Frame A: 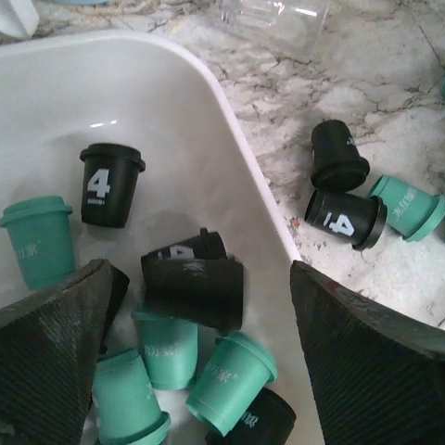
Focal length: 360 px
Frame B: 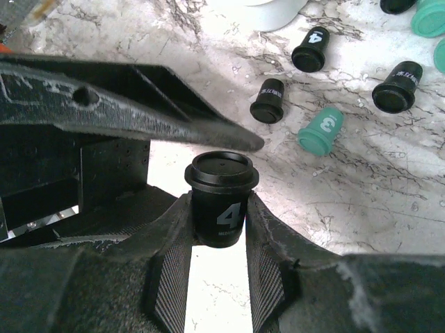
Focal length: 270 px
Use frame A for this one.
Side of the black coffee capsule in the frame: right.
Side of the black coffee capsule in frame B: right.
